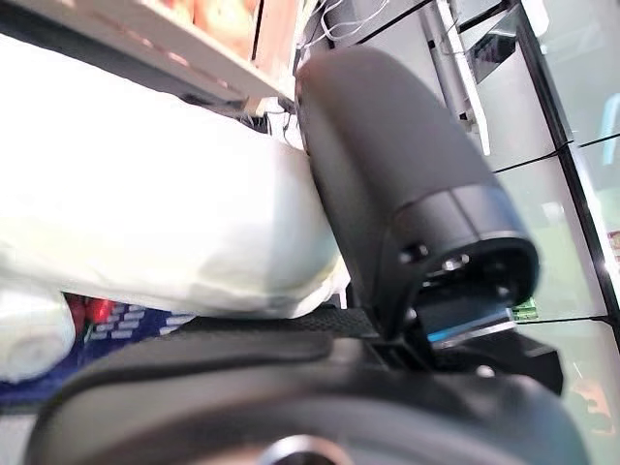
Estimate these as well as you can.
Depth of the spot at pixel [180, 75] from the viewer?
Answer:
Roughly 36.0 cm
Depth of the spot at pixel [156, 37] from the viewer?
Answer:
Roughly 28.2 cm
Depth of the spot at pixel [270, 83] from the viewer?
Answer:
Roughly 35.6 cm
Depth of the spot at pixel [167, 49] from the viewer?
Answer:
Roughly 30.3 cm
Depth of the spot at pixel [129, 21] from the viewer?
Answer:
Roughly 26.1 cm
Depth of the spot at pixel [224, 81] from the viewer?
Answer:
Roughly 36.4 cm
